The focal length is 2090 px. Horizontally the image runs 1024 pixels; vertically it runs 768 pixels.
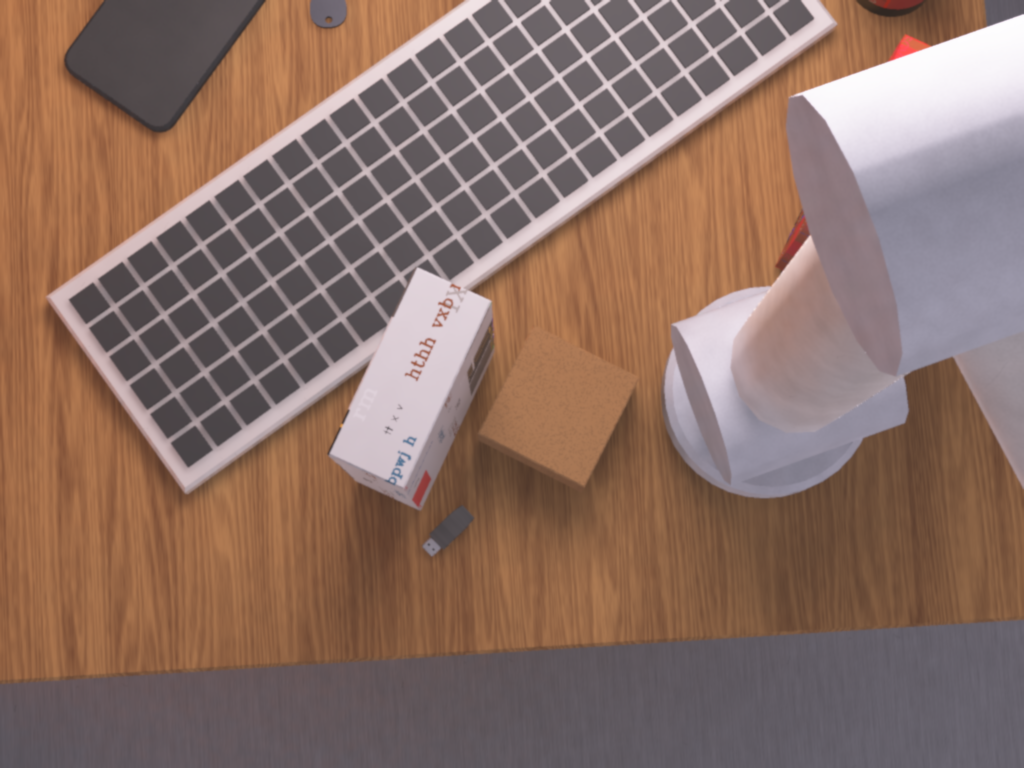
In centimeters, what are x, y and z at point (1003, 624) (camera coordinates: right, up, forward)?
(47.3, -23.1, 201.4)

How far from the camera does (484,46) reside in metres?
1.137

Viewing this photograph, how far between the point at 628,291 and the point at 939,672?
0.995m

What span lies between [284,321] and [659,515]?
226mm

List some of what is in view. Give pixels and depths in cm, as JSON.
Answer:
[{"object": "plug", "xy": [448, 530], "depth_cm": 111.5}]

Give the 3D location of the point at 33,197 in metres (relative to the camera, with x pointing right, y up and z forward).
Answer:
(-0.261, 0.102, 1.141)

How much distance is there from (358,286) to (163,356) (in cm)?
11.0

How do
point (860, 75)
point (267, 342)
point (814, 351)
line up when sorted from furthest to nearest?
point (267, 342)
point (814, 351)
point (860, 75)

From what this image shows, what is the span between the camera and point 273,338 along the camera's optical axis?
1115 mm

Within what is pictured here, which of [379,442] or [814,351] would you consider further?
[379,442]

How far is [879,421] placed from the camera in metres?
1.004

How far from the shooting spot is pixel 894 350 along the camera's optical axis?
0.570 meters

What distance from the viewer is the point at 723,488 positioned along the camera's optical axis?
3.659 feet

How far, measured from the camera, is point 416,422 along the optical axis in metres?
0.948

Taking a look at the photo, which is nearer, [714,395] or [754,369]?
[754,369]

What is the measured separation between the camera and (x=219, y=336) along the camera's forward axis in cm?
111.5

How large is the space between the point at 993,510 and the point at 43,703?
115.6 centimetres

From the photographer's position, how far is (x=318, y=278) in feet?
3.671
